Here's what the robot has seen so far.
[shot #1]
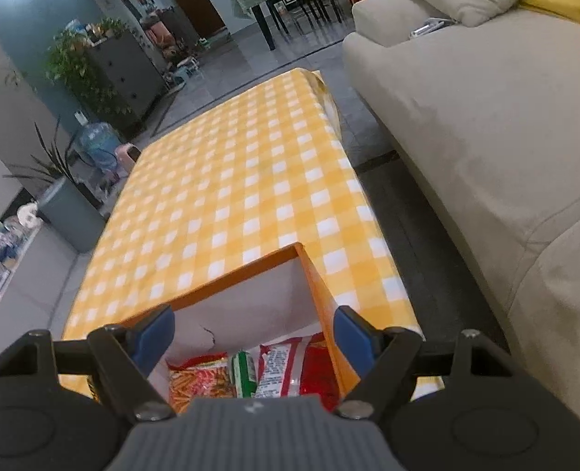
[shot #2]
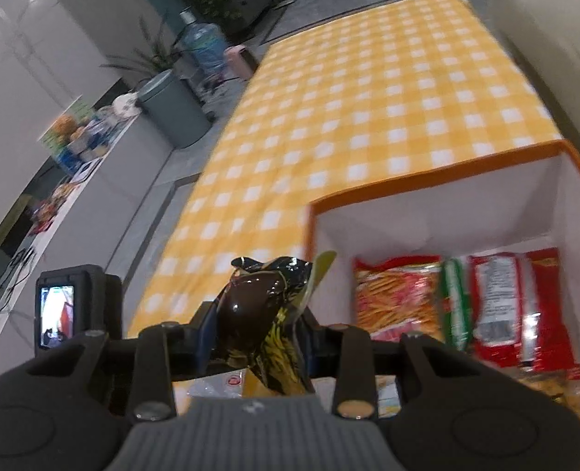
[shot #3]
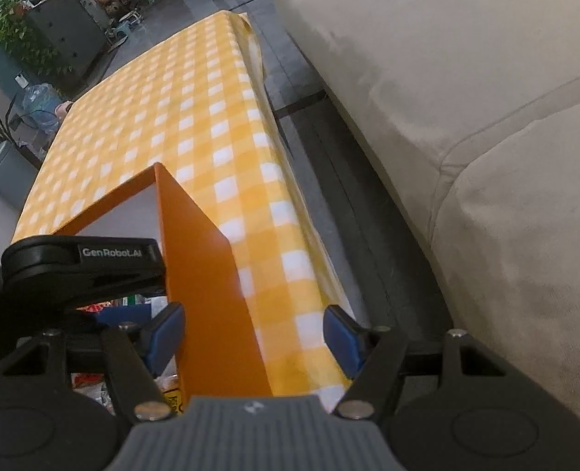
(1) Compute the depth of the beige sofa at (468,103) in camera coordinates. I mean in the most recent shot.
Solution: 0.335 meters
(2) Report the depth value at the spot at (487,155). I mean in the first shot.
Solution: 0.427 meters
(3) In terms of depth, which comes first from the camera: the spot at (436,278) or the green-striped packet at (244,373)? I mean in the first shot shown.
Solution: the green-striped packet at (244,373)
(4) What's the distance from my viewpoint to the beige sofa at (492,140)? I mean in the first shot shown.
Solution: 0.433 meters
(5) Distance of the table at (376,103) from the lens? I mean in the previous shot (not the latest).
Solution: 0.504 meters
